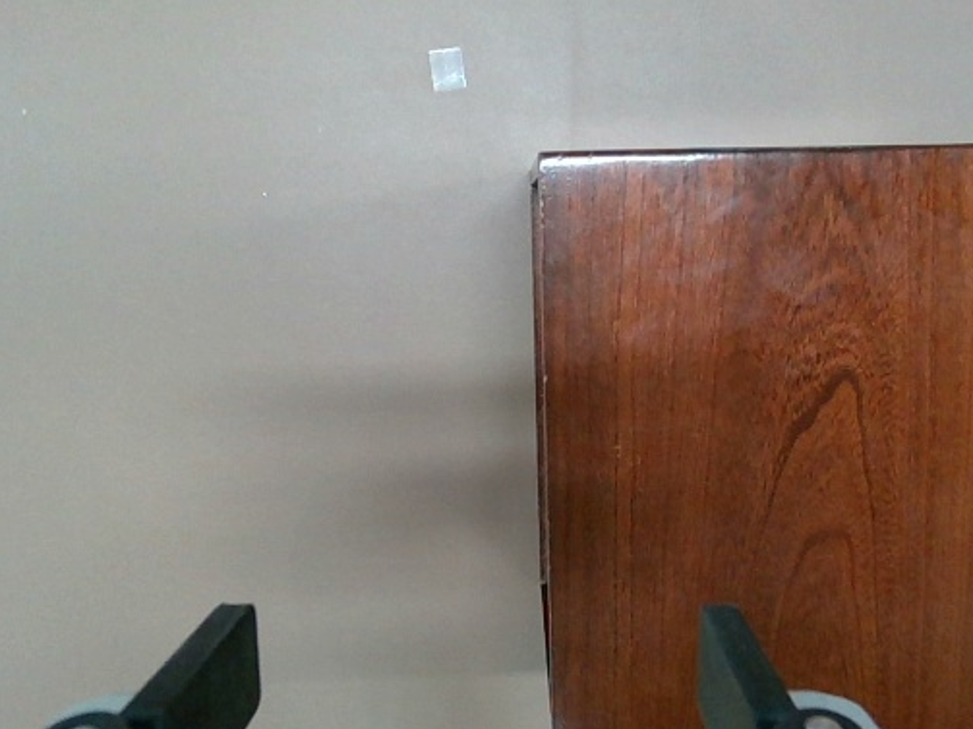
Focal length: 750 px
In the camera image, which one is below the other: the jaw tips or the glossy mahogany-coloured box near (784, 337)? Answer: the jaw tips
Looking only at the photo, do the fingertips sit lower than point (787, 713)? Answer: no
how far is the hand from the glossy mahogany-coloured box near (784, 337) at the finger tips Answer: approx 271 millimetres
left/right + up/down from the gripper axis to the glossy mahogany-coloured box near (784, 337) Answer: 142 millimetres to the right / 48 millimetres up
